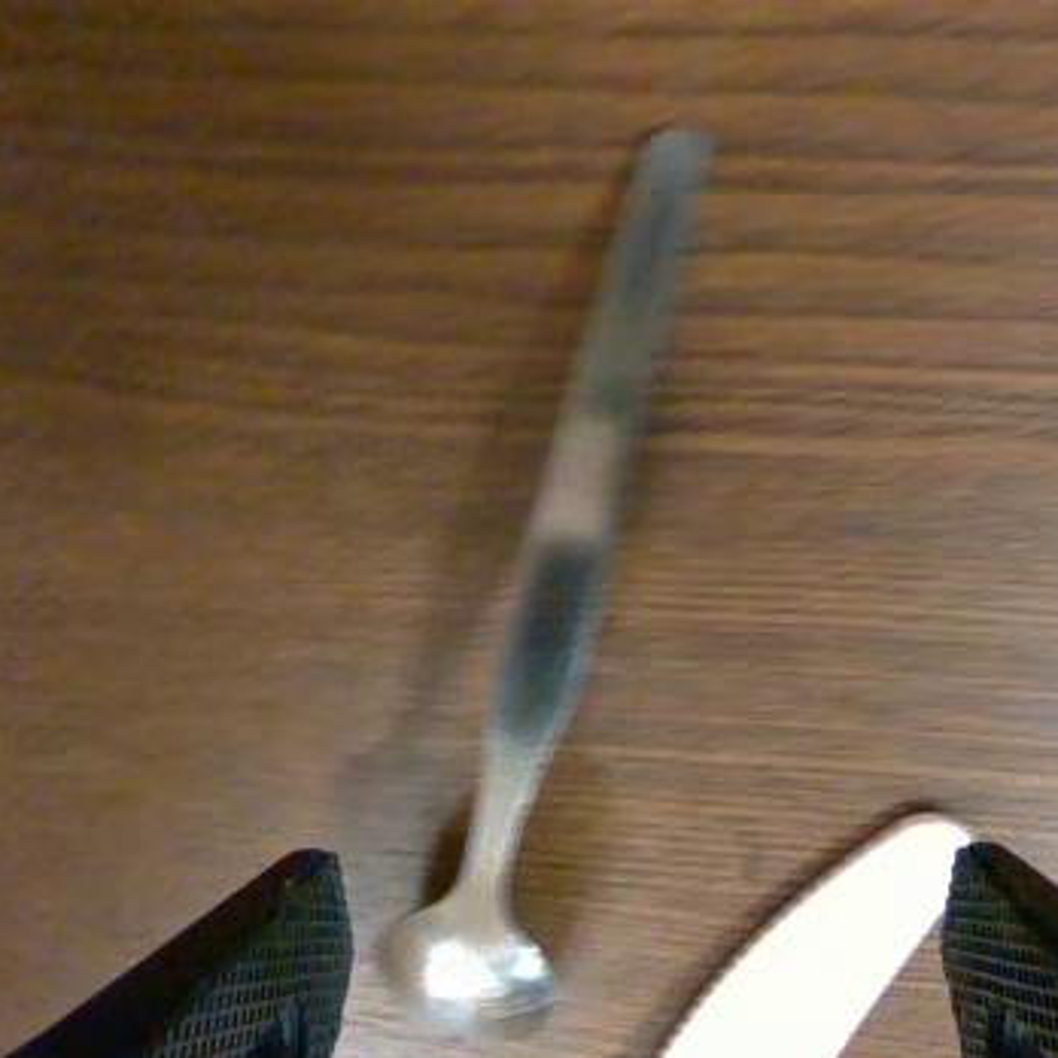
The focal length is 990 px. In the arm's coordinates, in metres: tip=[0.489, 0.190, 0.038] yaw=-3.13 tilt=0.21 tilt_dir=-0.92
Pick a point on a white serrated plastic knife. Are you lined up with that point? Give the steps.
White serrated plastic knife: at (761, 1035)
Where the gripper would land: (691, 691)
Offset right in the picture ≈ 0.012 m
Offset up in the picture ≈ -0.059 m
Picture right, in the arm's axes = (cos(yaw), sin(yaw)) = (cos(-3.13), sin(-3.13)) = (-1.000, -0.012)
Picture up, in the arm's axes = (-sin(yaw), cos(yaw)) = (0.012, -1.000)
Move = offset right * picture right + offset up * picture up = 0.012 * (-1.000, -0.012) + (-0.059) * (0.012, -1.000) = (-0.013, 0.059) m
Target = tip + move = (0.489, 0.190) + (-0.013, 0.059) = (0.476, 0.249) m
Length of the move = sqrt((-0.013)^2 + 0.059^2) = 0.060 m
Lined up (within 0.02 m)? 0.060 >= 0.02, so no
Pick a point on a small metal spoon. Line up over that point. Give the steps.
Small metal spoon: at (463, 962)
Where the gripper would land: (691, 691)
Offset right in the picture ≈ -0.036 m
Offset up in the picture ≈ -0.051 m
Picture right, in the arm's axes = (cos(yaw), sin(yaw)) = (cos(-3.13), sin(-3.13)) = (-1.000, -0.012)
Picture up, in the arm's axes = (-sin(yaw), cos(yaw)) = (0.012, -1.000)
Move = offset right * picture right + offset up * picture up = -0.036 * (-1.000, -0.012) + (-0.051) * (0.012, -1.000) = (0.035, 0.051) m
Target = tip + move = (0.489, 0.190) + (0.035, 0.051) = (0.524, 0.241) m
Length of the move = sqrt(0.035^2 + 0.051^2) = 0.062 m
Lined up before the move (within 0.02 m)? 0.062 >= 0.02, so no
